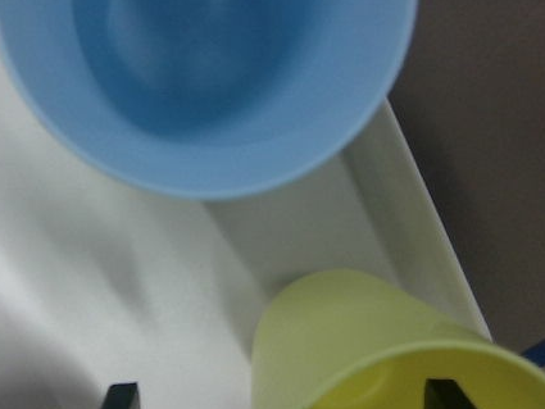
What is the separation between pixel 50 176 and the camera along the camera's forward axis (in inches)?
7.31

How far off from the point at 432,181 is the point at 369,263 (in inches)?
1.41

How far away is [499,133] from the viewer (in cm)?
21.0

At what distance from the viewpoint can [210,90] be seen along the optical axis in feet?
0.60

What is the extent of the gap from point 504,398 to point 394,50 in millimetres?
98

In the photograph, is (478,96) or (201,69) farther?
(478,96)

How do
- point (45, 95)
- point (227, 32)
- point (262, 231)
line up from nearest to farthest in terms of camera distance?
point (45, 95), point (227, 32), point (262, 231)

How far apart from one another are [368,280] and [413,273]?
25 millimetres

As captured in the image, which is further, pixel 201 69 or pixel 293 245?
pixel 293 245

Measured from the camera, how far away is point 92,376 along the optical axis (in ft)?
0.66

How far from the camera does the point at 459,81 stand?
0.670 ft

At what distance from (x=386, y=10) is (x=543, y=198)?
0.13 metres

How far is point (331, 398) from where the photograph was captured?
21.6 cm

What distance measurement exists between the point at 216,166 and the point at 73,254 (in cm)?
8.5

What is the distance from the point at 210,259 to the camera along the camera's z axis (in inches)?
7.88

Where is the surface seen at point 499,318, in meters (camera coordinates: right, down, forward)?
(0.083, 0.042, 0.225)

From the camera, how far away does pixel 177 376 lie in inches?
8.14

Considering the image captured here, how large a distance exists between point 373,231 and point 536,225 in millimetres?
61

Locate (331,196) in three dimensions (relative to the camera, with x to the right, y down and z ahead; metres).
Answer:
(0.020, -0.003, 0.203)

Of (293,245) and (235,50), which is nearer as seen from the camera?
(235,50)

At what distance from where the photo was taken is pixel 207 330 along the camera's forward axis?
205 millimetres

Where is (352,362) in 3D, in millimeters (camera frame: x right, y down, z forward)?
(17, 34, 130)

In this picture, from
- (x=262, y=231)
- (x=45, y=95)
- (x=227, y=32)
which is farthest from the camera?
(x=262, y=231)
